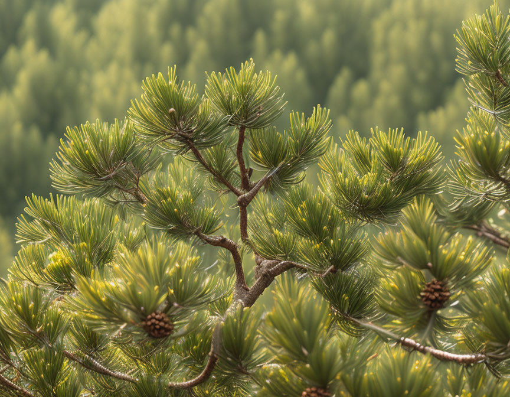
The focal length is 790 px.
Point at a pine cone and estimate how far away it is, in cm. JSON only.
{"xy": [157, 325], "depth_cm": 111.0}
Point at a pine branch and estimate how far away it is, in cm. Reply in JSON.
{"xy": [418, 345], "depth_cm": 114.4}
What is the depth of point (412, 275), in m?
1.104
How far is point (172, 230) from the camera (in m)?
1.471
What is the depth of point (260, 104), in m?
1.422
